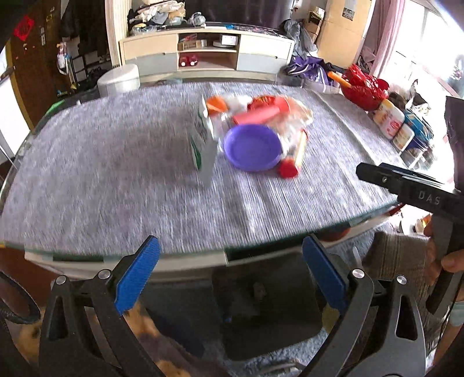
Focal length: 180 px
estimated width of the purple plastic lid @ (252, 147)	8 centimetres
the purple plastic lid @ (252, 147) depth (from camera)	25 centimetres
